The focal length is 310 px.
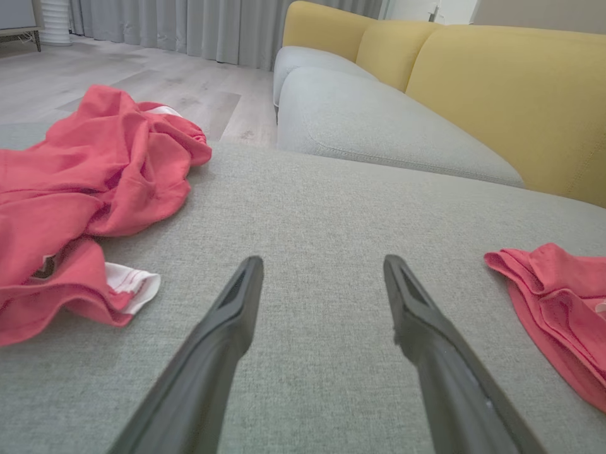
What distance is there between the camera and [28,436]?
0.122 meters

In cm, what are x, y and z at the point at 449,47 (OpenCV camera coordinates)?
(60.0, -73.7, 124.2)

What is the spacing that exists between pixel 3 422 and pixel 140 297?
0.248ft

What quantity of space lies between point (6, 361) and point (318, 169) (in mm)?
310

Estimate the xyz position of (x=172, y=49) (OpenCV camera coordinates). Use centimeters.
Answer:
(-134.9, -184.5, 330.9)

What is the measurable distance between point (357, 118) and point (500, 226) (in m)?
0.498

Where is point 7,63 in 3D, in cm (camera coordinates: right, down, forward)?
(-180.1, -100.0, 191.2)

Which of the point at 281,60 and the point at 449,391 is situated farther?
the point at 281,60

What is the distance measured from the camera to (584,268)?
240 mm

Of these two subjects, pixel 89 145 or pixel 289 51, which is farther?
pixel 289 51

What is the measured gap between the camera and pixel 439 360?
0.219ft

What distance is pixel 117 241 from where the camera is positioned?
0.699ft

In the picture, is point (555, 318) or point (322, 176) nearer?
point (555, 318)

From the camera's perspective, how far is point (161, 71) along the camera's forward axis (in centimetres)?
245.1

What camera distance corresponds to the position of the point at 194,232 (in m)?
0.234

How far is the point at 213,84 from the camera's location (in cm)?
240.9

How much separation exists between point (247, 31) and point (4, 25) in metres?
2.003

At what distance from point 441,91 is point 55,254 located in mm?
1412

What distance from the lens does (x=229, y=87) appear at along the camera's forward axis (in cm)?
240.3

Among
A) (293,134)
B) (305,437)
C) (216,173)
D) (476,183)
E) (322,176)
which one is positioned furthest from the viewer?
(293,134)

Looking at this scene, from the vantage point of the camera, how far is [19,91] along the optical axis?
1.549m

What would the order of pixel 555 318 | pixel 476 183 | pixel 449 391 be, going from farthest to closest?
pixel 476 183, pixel 555 318, pixel 449 391

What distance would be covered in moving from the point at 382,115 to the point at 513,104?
39.5cm
